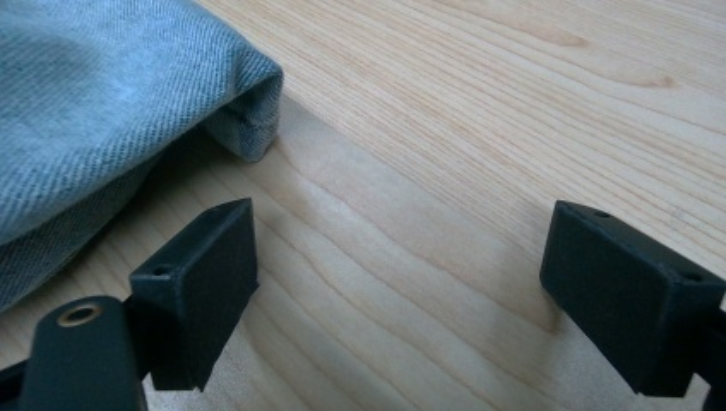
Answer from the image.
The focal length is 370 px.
4.7 cm: is the point at (254, 122) farther than that from the camera?
(a) No (b) Yes
b
20 cm: is the point at (716, 163) farther than that from the camera?
(a) Yes (b) No
b
5 cm: is the point at (416, 394) farther than that from the camera?
(a) No (b) Yes
b
4 cm: is the point at (28, 333) farther than that from the camera?
(a) Yes (b) No
a
7 cm: is the point at (259, 156) farther than that from the camera?
(a) No (b) Yes
b
5 cm: is the point at (601, 189) farther than that from the camera?
(a) Yes (b) No
a
I'd like the distance from the camera to the point at (358, 211).
(a) 5.6 cm (b) 11.1 cm
b
